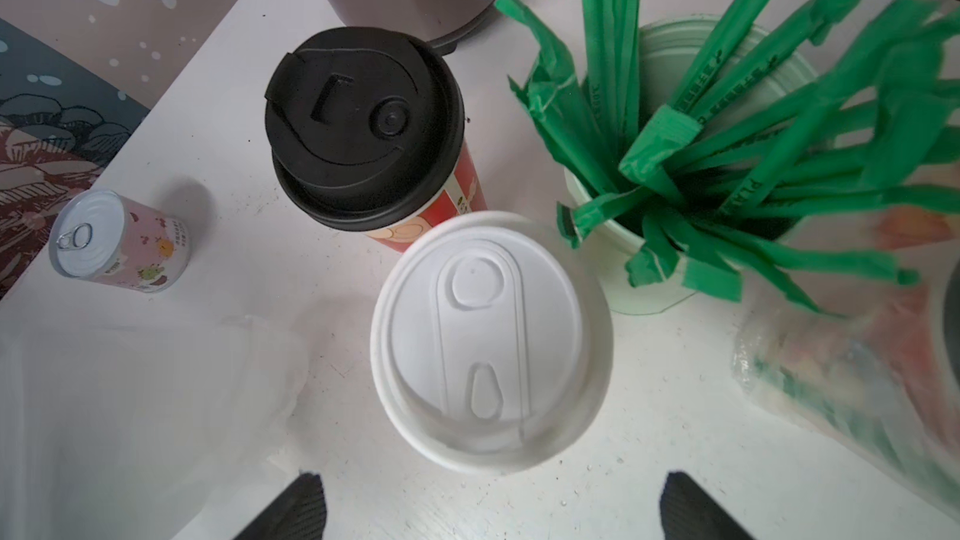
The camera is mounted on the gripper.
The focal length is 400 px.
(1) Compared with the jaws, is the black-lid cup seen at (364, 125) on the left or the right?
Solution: Left.
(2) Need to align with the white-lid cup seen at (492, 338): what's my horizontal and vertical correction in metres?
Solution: Left 0.001 m / up 0.008 m.
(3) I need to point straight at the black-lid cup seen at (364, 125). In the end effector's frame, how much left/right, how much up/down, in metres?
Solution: Left 0.053 m / up 0.063 m.
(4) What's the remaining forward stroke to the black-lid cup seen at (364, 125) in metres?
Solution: 0.105 m.
